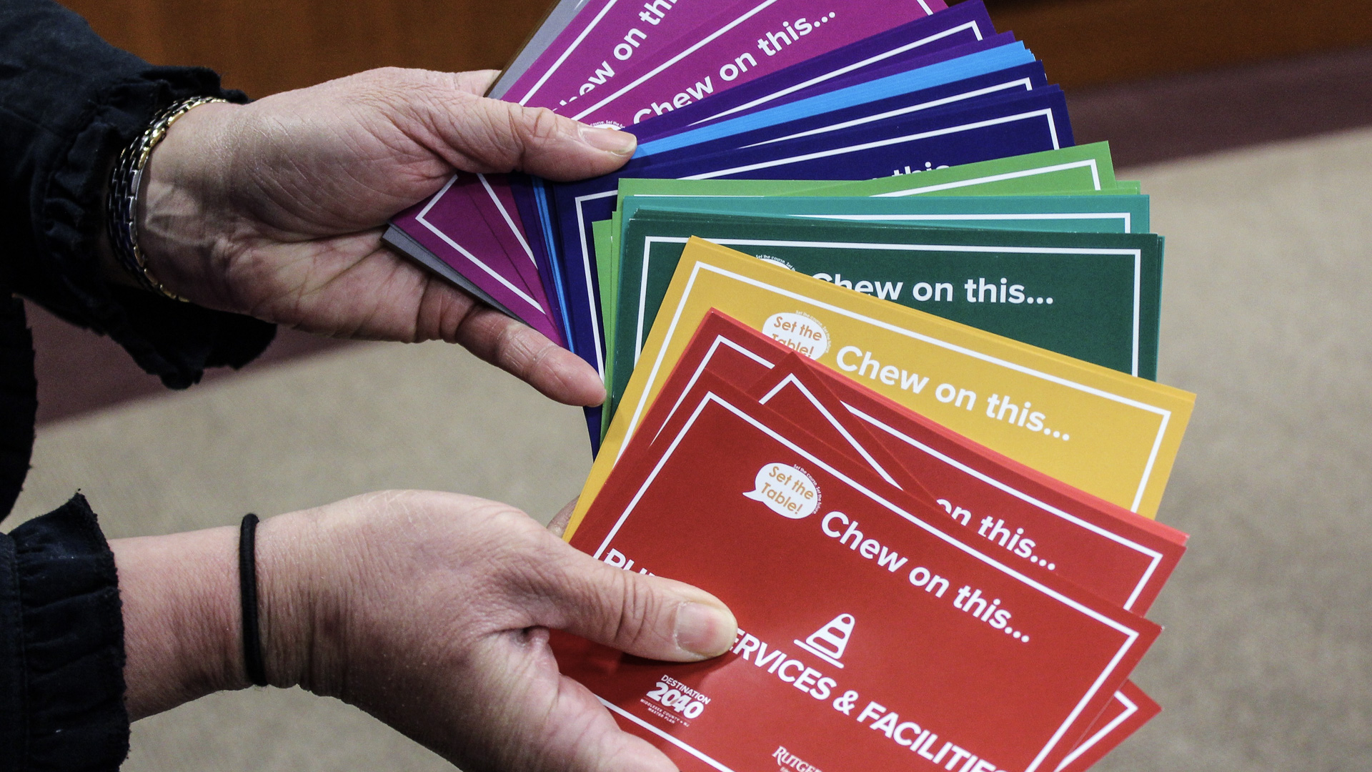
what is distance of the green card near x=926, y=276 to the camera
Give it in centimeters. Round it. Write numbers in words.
Thirty-eight centimetres.
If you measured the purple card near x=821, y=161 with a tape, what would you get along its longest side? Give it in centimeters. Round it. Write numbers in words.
Sixteen centimetres.
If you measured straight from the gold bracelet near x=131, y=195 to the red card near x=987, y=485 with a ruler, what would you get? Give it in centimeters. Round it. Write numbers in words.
Twenty-eight centimetres.
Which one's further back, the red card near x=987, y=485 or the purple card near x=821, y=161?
The purple card.
